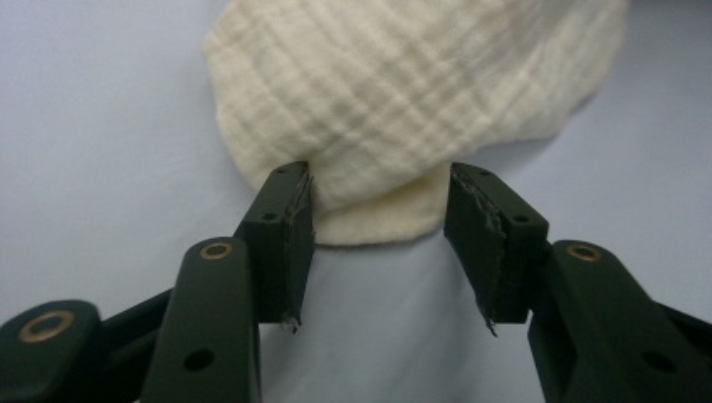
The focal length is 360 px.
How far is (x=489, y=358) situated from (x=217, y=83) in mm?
142

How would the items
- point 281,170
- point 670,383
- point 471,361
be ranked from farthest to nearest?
point 471,361
point 281,170
point 670,383

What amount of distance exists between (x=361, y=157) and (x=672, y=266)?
146 mm

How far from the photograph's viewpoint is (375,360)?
0.428 feet

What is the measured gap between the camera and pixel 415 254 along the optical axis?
14.3 centimetres

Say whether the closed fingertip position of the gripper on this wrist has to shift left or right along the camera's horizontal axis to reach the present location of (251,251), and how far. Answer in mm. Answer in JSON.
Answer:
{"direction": "left", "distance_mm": 34}

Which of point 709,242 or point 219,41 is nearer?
point 219,41

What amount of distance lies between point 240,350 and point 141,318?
0.092 feet

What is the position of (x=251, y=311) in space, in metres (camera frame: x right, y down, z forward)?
(-0.017, 0.019, 0.061)

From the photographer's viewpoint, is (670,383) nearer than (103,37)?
Yes

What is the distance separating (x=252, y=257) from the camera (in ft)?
0.265

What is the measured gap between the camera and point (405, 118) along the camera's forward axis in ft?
0.412

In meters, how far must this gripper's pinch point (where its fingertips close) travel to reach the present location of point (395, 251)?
0.032

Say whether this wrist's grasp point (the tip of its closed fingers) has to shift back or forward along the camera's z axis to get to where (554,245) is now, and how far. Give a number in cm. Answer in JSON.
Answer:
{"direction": "back", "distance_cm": 3.8}

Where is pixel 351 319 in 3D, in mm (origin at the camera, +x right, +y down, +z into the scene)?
(-1, 44, 135)

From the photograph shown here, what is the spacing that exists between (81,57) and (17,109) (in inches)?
1.29

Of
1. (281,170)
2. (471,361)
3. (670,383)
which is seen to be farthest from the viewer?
(471,361)

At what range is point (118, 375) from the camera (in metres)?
0.062

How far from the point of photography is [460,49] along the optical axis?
12.6 centimetres

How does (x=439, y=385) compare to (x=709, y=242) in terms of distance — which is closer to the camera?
(x=439, y=385)

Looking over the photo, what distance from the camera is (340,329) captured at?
133 mm

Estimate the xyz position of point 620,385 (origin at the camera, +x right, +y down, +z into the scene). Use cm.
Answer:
(3.5, 2.4, 4.7)

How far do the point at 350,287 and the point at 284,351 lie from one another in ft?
0.107

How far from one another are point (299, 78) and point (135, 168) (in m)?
0.081

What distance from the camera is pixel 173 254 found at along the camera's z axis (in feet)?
0.437

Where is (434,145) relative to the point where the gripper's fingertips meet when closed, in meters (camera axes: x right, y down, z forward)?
(0.016, -0.025, 0.009)

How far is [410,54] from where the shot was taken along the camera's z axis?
122 millimetres
